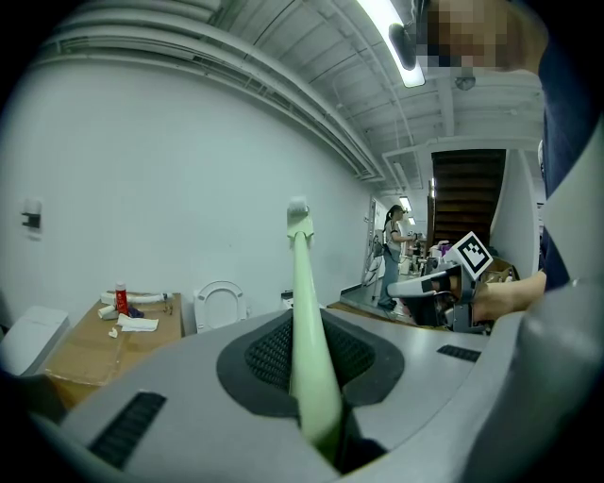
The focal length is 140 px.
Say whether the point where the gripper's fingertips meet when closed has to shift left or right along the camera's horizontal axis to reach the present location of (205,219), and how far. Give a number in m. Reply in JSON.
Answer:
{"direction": "left", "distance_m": 0.746}

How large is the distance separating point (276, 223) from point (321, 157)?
122.8 cm

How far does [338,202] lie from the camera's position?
2212mm

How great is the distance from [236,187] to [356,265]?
258.6 cm

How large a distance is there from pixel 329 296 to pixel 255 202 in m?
1.80

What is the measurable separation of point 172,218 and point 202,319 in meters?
0.72

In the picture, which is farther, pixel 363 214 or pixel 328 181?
pixel 363 214

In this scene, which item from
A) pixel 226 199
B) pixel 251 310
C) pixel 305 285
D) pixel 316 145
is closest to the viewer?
pixel 305 285

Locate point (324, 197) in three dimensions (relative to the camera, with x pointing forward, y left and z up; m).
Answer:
(1.953, -0.304, 0.613)

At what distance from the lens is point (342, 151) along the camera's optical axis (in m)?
1.93

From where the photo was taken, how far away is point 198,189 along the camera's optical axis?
897 mm

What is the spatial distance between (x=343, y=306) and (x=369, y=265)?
144.3 centimetres

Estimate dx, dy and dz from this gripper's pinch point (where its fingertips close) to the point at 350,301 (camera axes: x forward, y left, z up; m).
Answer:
(2.160, -0.813, -0.985)

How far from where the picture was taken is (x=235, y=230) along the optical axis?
1.13 meters

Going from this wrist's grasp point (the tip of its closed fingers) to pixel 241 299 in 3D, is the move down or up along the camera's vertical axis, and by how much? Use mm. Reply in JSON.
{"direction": "down", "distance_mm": 374}

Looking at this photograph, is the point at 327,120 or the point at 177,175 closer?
the point at 177,175

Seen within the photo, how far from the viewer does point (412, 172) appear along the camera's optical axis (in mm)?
2378

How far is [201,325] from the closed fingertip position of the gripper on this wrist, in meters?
1.04

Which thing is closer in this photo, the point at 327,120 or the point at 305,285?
the point at 305,285

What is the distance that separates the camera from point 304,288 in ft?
0.32

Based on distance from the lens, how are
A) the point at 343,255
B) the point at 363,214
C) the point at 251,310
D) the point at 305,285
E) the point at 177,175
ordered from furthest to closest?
1. the point at 363,214
2. the point at 343,255
3. the point at 251,310
4. the point at 177,175
5. the point at 305,285

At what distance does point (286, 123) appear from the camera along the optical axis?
4.558ft

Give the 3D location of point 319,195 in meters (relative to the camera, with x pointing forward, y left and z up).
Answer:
(1.879, -0.228, 0.616)

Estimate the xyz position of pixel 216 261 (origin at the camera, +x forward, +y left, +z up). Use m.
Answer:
(1.030, 0.684, -0.166)

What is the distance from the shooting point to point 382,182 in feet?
10.00

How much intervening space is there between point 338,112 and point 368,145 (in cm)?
91.7

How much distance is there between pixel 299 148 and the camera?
1.57 meters
